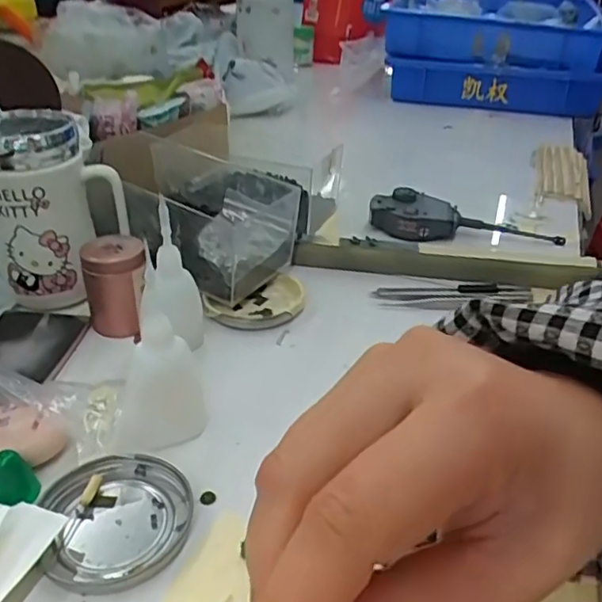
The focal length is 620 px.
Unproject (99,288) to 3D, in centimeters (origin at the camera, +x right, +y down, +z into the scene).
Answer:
(-14.4, -0.9, 44.1)

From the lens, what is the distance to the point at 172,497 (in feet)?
1.096

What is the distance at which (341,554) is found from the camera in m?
0.123

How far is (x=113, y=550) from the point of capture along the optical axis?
0.306 metres

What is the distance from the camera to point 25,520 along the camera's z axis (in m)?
0.302

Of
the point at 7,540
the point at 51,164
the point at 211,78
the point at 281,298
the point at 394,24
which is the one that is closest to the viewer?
the point at 7,540

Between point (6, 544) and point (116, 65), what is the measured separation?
2.068 feet

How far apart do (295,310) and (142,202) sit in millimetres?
150

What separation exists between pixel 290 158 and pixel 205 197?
0.518m

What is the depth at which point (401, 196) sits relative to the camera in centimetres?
62.4

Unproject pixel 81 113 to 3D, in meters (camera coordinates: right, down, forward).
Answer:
(-0.213, -0.182, 0.599)

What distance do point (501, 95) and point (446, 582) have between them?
1023 mm

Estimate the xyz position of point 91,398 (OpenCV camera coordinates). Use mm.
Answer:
(-125, 58, 369)

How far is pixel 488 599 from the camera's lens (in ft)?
0.478

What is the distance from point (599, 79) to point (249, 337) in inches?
31.78

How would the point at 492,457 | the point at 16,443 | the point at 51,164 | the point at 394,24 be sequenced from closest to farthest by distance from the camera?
the point at 492,457, the point at 16,443, the point at 51,164, the point at 394,24

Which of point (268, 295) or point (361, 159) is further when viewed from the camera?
point (361, 159)

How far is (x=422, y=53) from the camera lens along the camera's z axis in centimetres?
105.0

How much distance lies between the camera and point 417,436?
13.1 cm

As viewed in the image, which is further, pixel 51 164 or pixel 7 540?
pixel 51 164

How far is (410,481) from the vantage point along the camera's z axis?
0.126 metres

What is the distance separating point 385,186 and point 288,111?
11.96 inches

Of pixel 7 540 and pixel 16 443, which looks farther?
pixel 16 443
